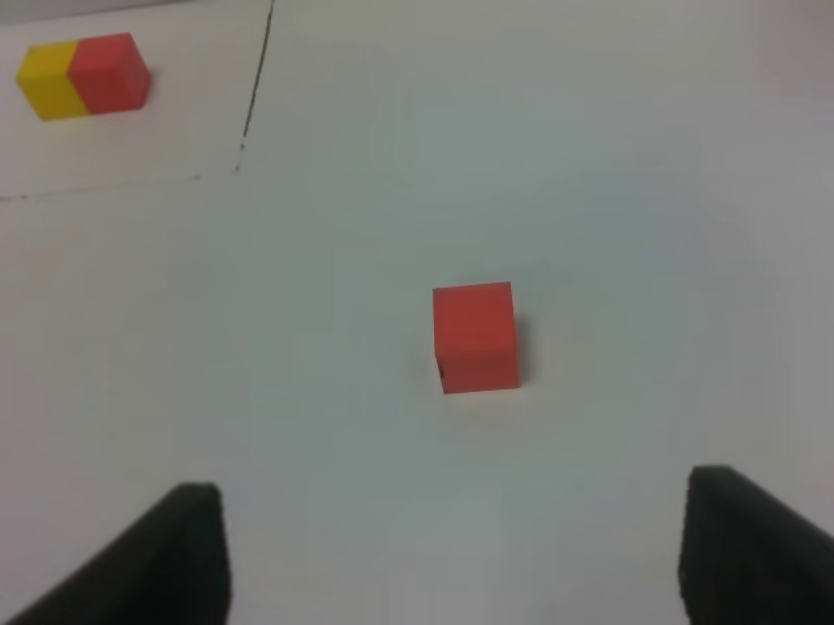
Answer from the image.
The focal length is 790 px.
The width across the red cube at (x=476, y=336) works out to 3.9 cm.
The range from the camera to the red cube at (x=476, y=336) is 36.7 cm.
